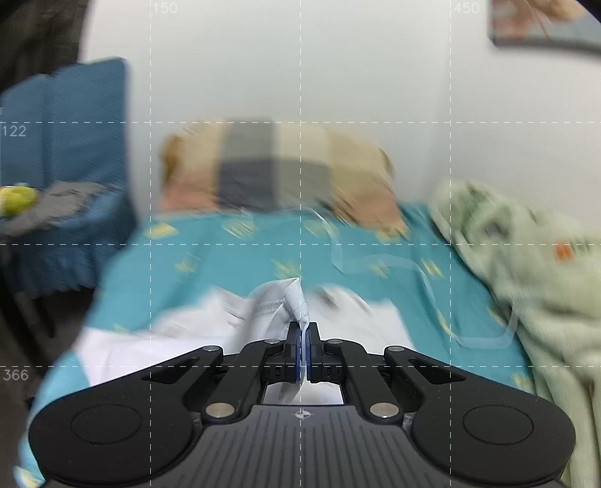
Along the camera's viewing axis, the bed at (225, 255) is 51.3 cm out.
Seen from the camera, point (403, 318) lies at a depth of 42.8 cm.
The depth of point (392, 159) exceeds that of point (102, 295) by 72.6 cm.
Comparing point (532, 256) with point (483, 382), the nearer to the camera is point (483, 382).
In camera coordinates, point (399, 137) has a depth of 107.0 cm.
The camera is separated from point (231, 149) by 74.7 cm.
